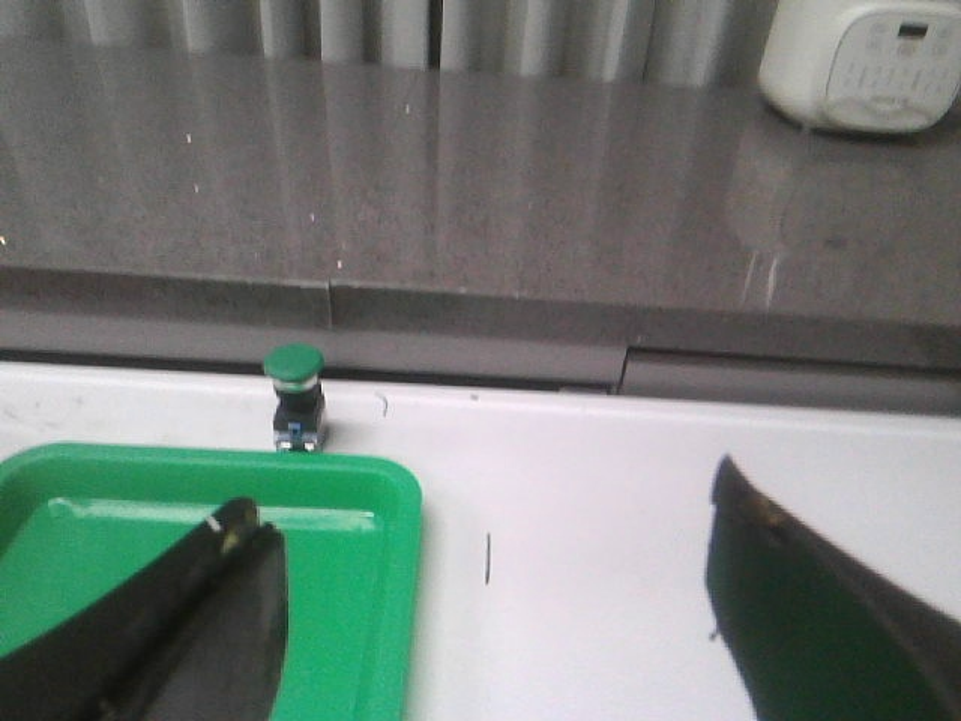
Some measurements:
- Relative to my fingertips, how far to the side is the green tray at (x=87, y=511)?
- left 24.8 cm
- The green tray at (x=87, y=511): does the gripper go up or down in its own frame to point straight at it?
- down
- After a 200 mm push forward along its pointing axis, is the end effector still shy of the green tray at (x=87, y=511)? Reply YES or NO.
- YES
